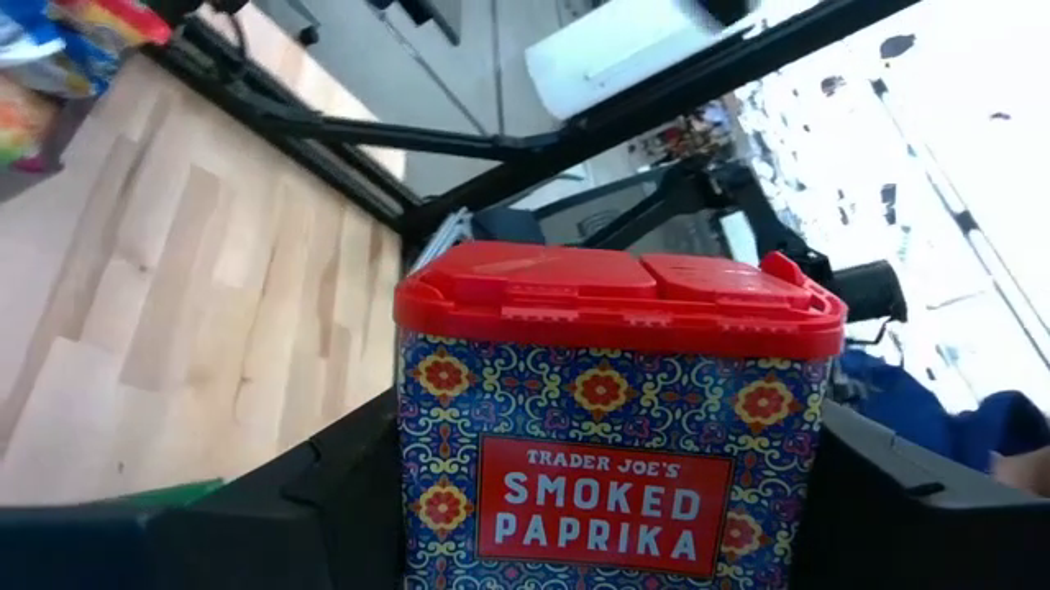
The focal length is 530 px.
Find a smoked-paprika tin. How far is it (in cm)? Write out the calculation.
Position in the image: (616, 428)
Opposite edges: (399, 415), (819, 415)
Size in pixels = 819 - 399 = 420 px
Actual size ≈ 5.7 cm
Distance = focal length × actual size / size in pixels = 530 × 5.7 / 420 = 7.2 cm
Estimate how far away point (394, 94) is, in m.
2.51
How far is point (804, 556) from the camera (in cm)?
7.7
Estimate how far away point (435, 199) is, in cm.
71.1
